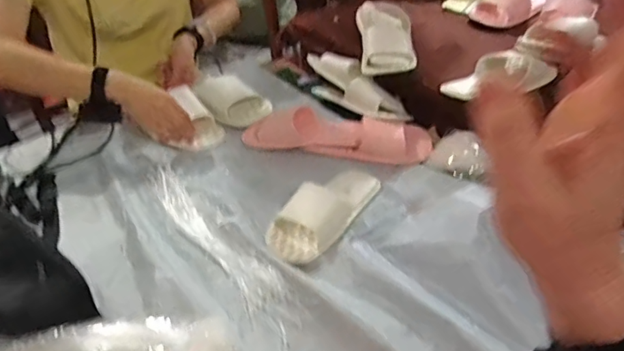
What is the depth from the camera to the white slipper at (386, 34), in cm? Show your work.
Edges: (382, 1), (382, 75)
True size across the view ≈ 14.2 cm
Size in pixels = 75 − 1 = 74 px
Focal length ≈ 500 px
Distance = focal length × true size ÷ size in pixels = 500 × 14.2 ÷ 74 = 95.9 cm
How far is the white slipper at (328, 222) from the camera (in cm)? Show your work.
Edges: (358, 170), (283, 261)
True size across the view ≈ 17.9 cm
Size in pixels = √((358 − 283)² + (261 − 170)²) = 118 px
Distance = focal length × true size ÷ size in pixels = 500 × 17.9 ÷ 118 = 75.8 cm
